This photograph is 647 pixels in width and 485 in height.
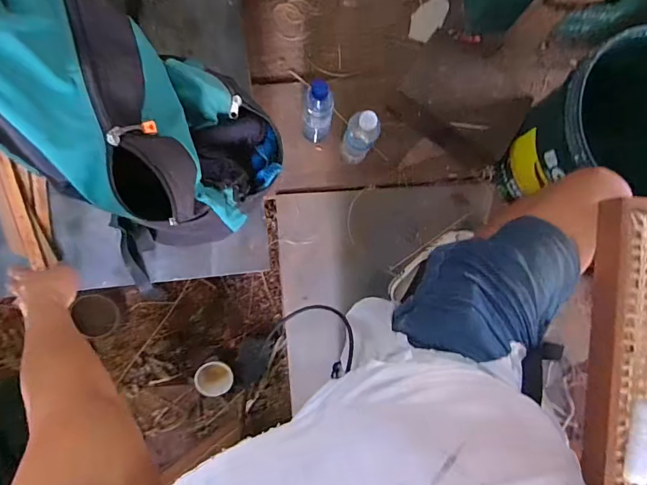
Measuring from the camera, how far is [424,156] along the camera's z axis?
3.175 ft

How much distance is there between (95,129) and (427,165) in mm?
718

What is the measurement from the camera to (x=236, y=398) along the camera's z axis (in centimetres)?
116.4

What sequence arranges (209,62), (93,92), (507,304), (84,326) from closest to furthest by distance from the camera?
(93,92)
(507,304)
(209,62)
(84,326)

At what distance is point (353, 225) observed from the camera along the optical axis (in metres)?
0.914

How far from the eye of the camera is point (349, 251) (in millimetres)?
923

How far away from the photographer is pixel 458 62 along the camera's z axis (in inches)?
33.81

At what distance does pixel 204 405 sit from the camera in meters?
1.138

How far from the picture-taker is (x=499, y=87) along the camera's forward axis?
875mm

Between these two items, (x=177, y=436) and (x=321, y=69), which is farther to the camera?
(x=177, y=436)

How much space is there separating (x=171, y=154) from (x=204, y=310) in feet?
2.531

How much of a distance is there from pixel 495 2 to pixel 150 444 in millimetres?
1399

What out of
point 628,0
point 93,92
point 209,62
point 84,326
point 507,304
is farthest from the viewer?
point 84,326

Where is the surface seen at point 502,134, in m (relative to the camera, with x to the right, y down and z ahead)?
(0.394, -0.236, 0.885)

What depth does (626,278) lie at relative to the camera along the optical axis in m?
0.504

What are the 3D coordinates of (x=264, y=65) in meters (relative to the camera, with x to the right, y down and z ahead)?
(-0.133, -0.408, 0.970)

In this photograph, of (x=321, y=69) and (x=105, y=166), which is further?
(x=321, y=69)

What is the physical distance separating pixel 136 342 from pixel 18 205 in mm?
564

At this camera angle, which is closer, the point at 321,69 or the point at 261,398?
the point at 321,69

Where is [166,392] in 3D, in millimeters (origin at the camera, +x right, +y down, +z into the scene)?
(-438, 423, 1141)

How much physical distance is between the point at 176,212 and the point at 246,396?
819 mm

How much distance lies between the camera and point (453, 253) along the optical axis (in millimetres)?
563

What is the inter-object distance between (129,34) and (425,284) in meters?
0.479
